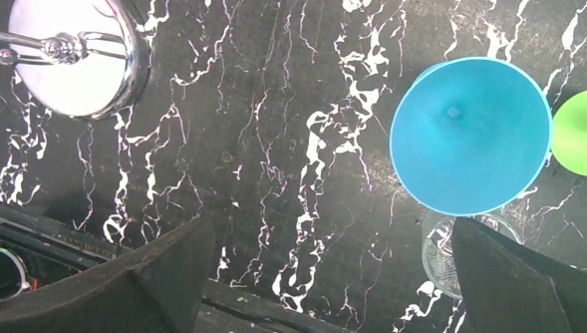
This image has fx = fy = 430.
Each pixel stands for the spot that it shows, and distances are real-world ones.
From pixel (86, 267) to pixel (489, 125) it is 47.8 cm.
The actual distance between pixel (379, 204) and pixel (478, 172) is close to 16.2 cm.
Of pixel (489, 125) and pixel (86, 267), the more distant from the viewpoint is pixel (86, 267).
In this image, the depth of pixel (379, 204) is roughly 41.2 cm.
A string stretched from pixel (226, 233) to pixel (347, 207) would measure 13.5 cm.
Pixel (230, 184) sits 45.3 cm from the camera.
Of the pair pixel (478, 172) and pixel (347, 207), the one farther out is pixel (347, 207).
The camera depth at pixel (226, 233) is 46.9 cm.
